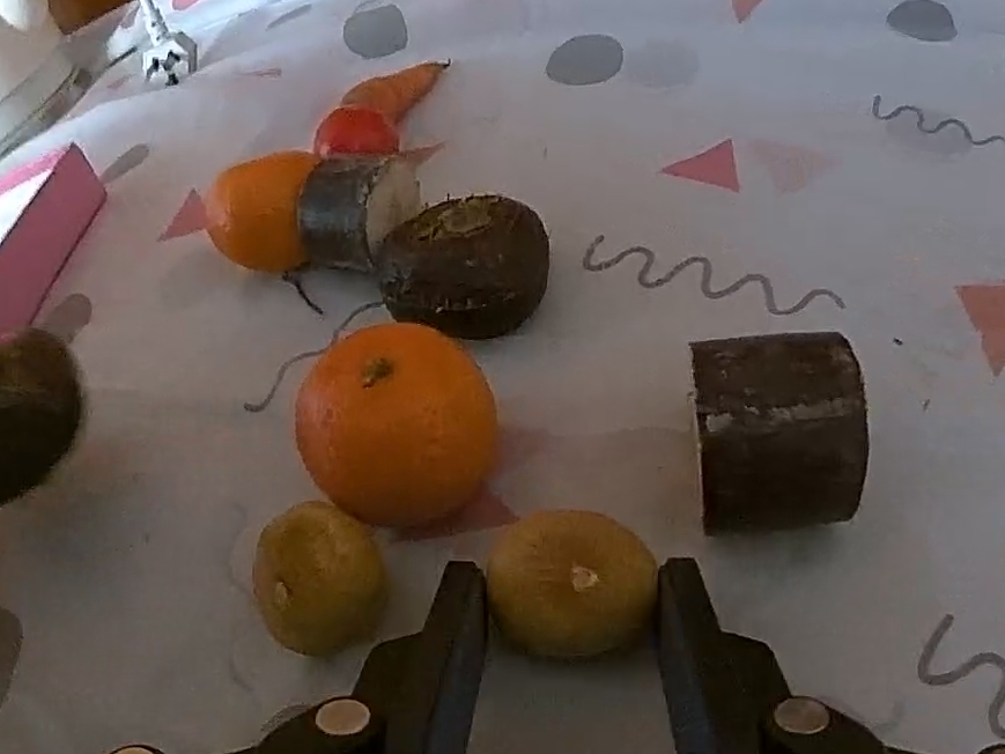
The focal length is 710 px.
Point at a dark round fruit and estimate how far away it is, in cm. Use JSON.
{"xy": [465, 271], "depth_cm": 16.1}
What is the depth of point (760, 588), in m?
0.120
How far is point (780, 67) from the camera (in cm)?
23.1
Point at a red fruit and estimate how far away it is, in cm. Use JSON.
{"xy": [349, 130], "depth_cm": 21.3}
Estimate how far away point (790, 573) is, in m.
0.121
